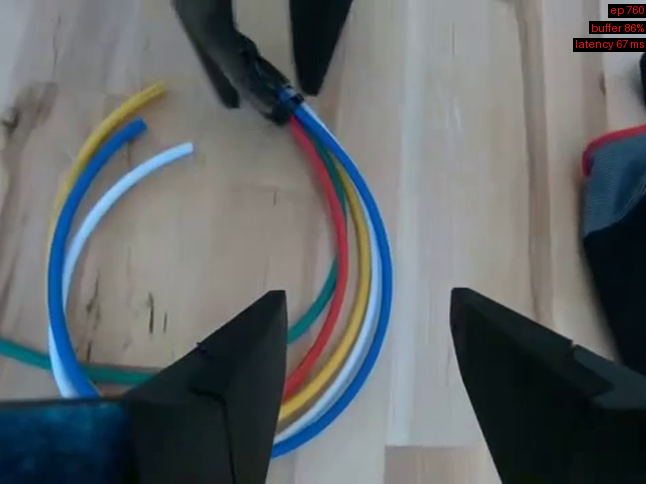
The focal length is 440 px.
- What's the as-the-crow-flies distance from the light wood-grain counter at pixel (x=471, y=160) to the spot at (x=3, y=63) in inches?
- Close to 9 inches.
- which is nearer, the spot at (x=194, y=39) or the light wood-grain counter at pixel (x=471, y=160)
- That would be the spot at (x=194, y=39).
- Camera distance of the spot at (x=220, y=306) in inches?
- That's 7 inches.
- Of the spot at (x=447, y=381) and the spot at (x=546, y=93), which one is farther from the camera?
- The spot at (x=546, y=93) lies farther out.
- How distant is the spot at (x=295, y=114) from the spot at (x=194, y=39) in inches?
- About 2 inches.
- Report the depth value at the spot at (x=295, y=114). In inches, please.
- That's 8 inches.
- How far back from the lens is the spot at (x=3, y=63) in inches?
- I'd say 7 inches.
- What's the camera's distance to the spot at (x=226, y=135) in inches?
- Close to 8 inches.
